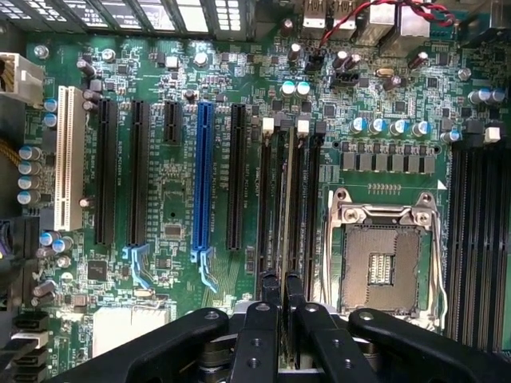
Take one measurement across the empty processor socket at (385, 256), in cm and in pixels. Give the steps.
Real size ≈ 7.4 cm
Endpoints: (325, 253), (440, 259)
Apparent size = √((440 - 325)² + (259 - 253)²) = 115 px
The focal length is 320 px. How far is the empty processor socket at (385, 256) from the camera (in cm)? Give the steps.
Distance = focal length · real size / apparent size = 320 · 7.4 / 115 = 20.6 cm
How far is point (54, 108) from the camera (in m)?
0.189
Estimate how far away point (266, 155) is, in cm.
19.7
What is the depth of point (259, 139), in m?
0.199
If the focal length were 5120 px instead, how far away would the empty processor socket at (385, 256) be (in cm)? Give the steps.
Distance = focal length · real size / apparent size = 5120 · 7.4 / 115 = 329.5 cm
